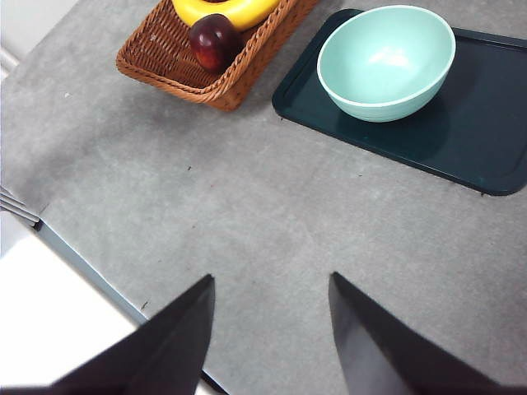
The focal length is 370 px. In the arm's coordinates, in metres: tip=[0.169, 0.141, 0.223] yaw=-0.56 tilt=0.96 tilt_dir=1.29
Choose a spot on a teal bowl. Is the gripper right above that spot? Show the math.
Teal bowl: pixel (383, 65)
Where the gripper would land: (367, 362)
Gap right in the picture ≈ 0.055 m
Gap up in the picture ≈ 0.283 m
Picture right, in the arm's axes = (cos(yaw), sin(yaw)) = (cos(-0.56), sin(-0.56)) = (0.847, -0.531)
Picture up, in the arm's axes = (-sin(yaw), cos(yaw)) = (0.531, 0.847)
Move = gap right × picture right + gap up × picture up = 0.055 × (0.847, -0.531) + 0.283 × (0.531, 0.847) = (0.197, 0.210) m
Target = tip + move = (0.169, 0.141) + (0.197, 0.210) = (0.366, 0.351) m
Distance to move = √(0.197² + 0.210²) = 0.288 m
Lined up (within 0.02 m)? 0.288 ≥ 0.02, so no
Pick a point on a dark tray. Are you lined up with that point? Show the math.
Dark tray: pixel (467, 137)
Where the gripper would land: (367, 362)
Gap right in the picture ≈ 0.112 m
Gap up in the picture ≈ 0.181 m
Picture right, in the arm's axes = (cos(yaw), sin(yaw)) = (cos(-0.56), sin(-0.56)) = (0.847, -0.531)
Picture up, in the arm's axes = (-sin(yaw), cos(yaw)) = (0.531, 0.847)
Move = gap right × picture right + gap up × picture up = 0.112 × (0.847, -0.531) + 0.181 × (0.531, 0.847) = (0.191, 0.094) m
Target = tip + move = (0.169, 0.141) + (0.191, 0.094) = (0.360, 0.235) m
Distance to move = √(0.191² + 0.094²) = 0.213 m
Lined up (within 0.02 m)? 0.213 ≥ 0.02, so no
